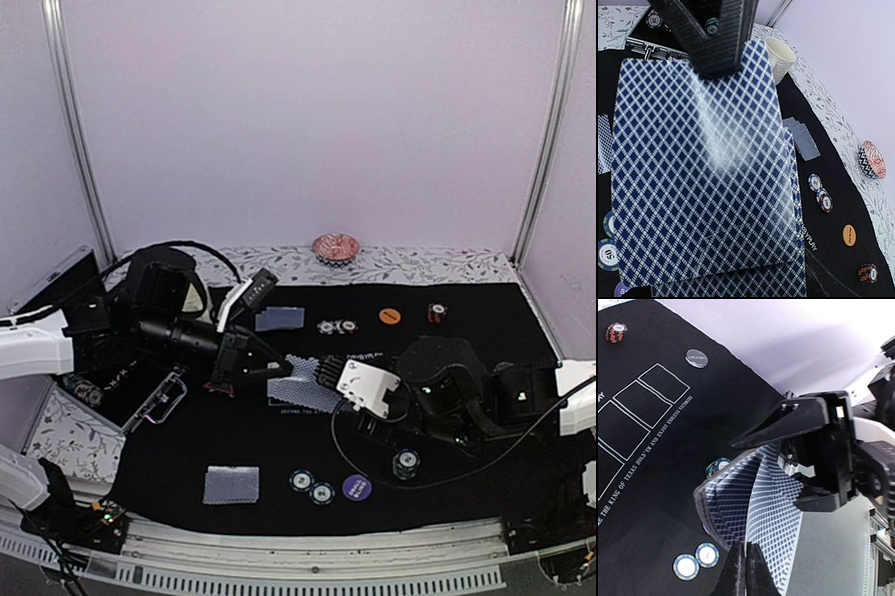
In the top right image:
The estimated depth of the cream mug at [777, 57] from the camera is 0.432 m.
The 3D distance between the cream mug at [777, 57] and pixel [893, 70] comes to 0.371 m.
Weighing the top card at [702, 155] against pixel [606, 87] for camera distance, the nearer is the top card at [702, 155].
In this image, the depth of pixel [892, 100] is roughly 0.512 m.
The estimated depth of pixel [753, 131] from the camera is 0.072 m.
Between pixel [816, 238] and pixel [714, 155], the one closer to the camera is pixel [714, 155].
